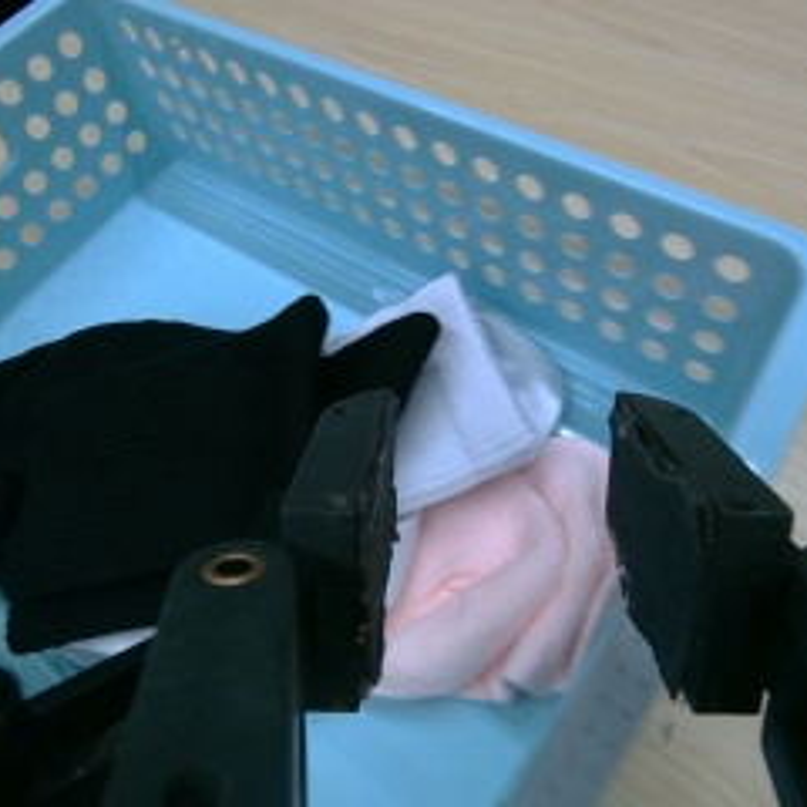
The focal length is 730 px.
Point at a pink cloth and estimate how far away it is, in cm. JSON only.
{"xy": [506, 596], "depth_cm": 19.8}
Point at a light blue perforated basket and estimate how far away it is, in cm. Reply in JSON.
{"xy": [230, 176], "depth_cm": 31.8}
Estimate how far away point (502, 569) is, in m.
0.203
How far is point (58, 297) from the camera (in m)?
0.307
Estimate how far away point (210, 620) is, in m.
0.063
